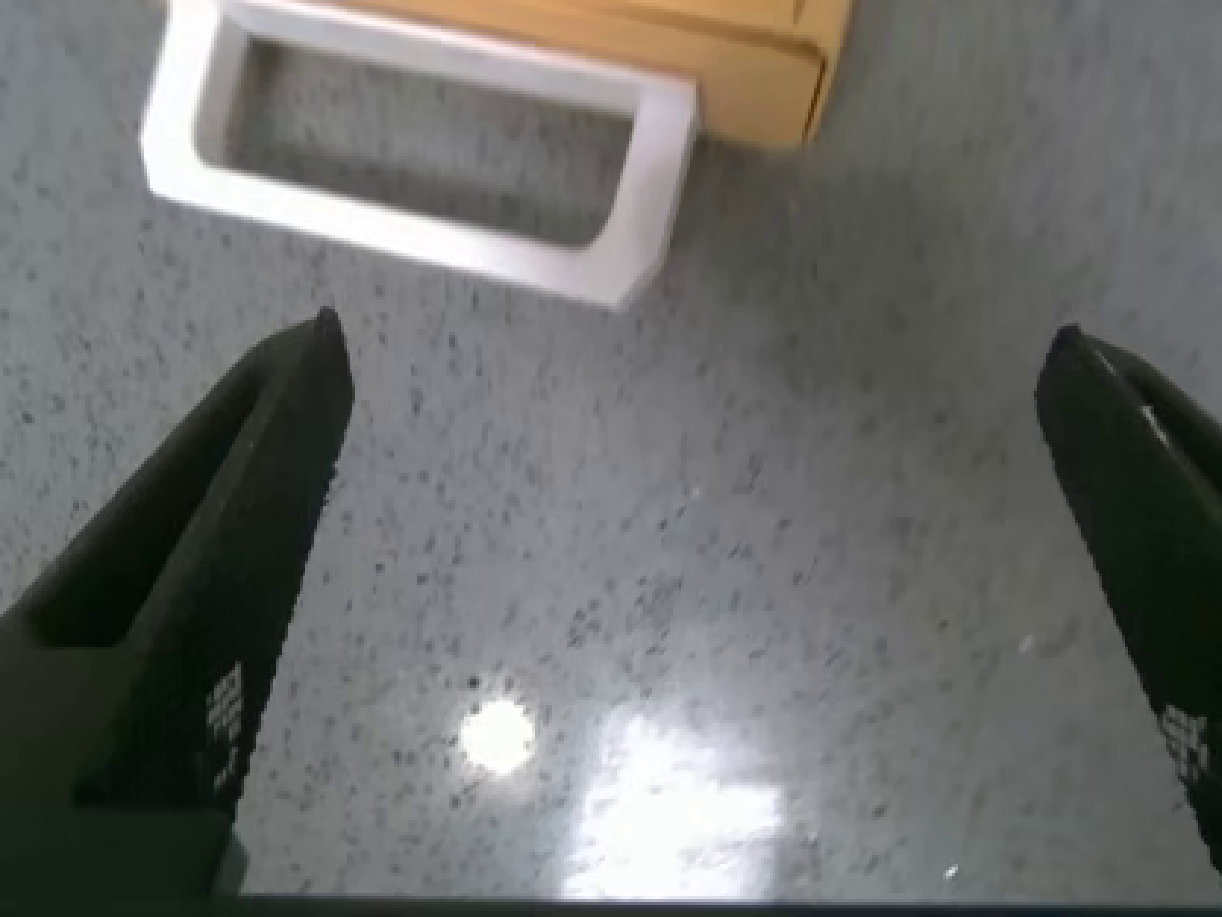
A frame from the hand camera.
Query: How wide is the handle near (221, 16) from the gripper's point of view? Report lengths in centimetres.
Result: 5.7 cm
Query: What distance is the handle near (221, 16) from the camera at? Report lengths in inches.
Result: 10.0 in
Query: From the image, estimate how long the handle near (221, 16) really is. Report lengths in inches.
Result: 5.7 in
